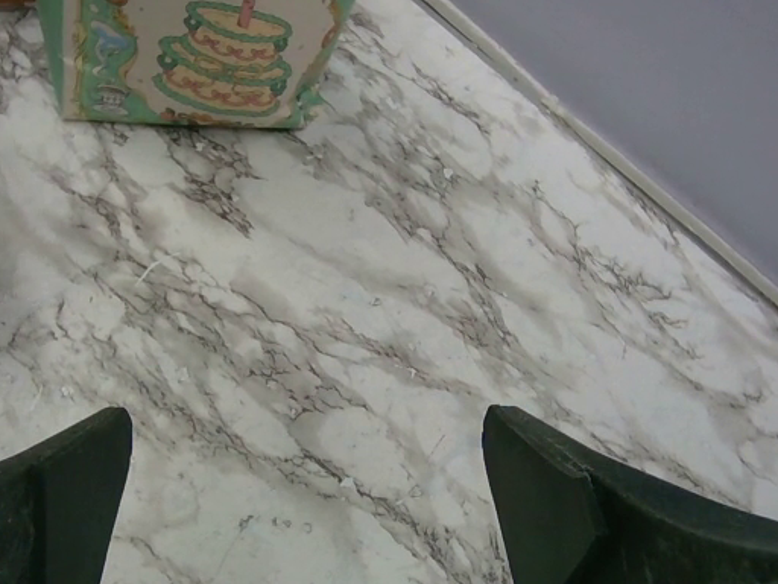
1. To grab the bag seen at column 190, row 50, do I steer left or right? Tell me briefly.
It's left for the bag seen at column 190, row 50.
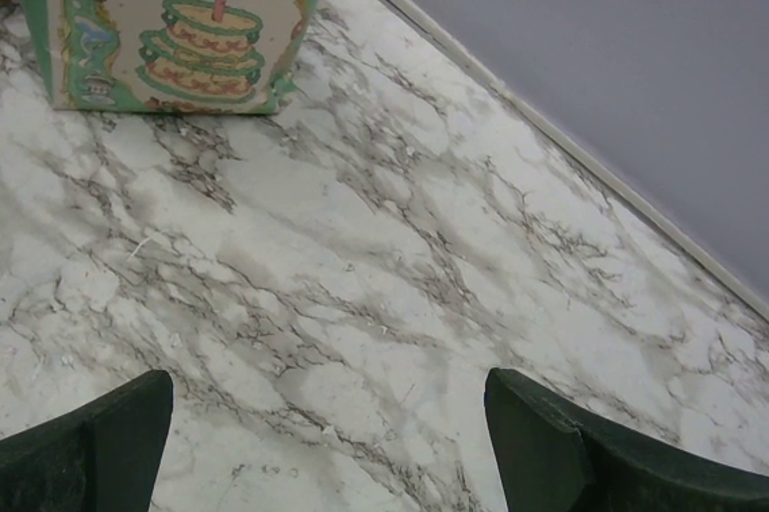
2. To grab the bag seen at column 120, row 47, do I steer left or right? Tell me briefly.
It's left for the bag seen at column 120, row 47.
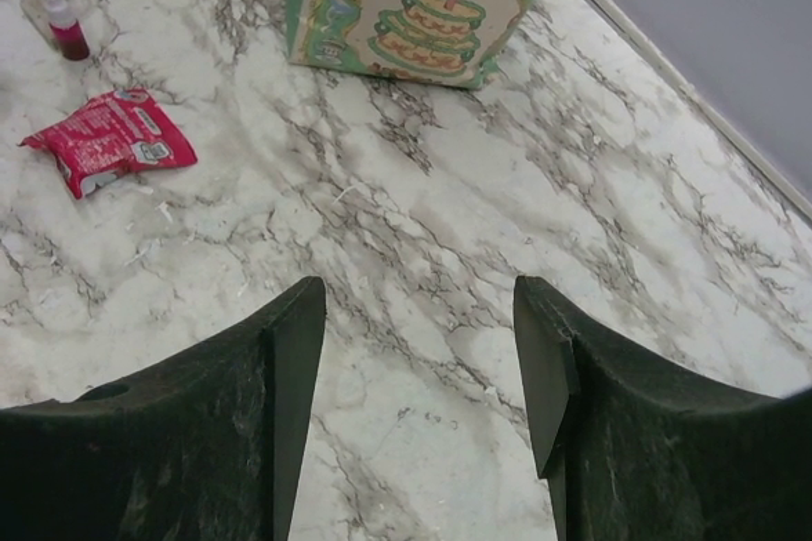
3. To grab the packet seen at column 118, row 134, do I steer left or right? Tell me briefly.
It's left for the packet seen at column 118, row 134.
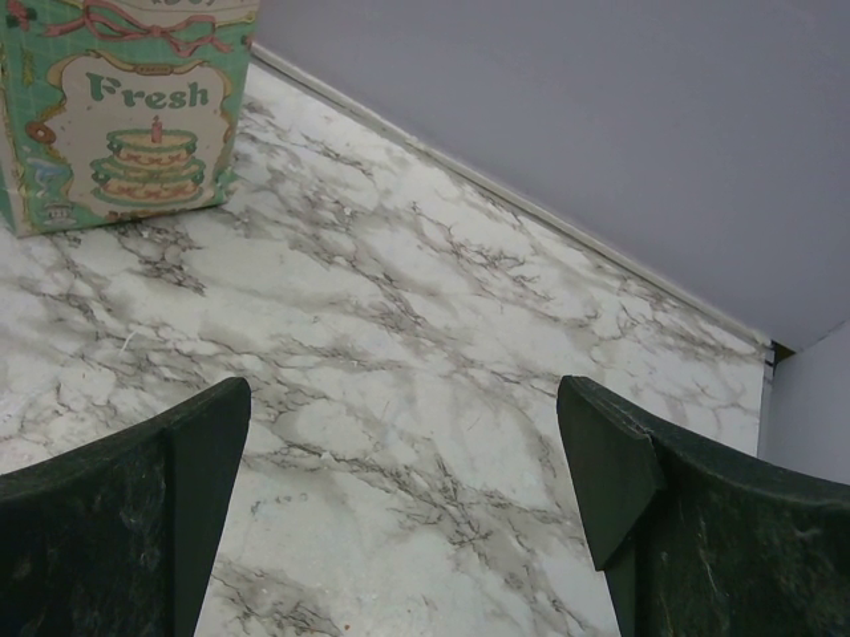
4. To grab the bag seen at column 122, row 89, do I steer left or right? Tell me briefly.
It's left for the bag seen at column 122, row 89.
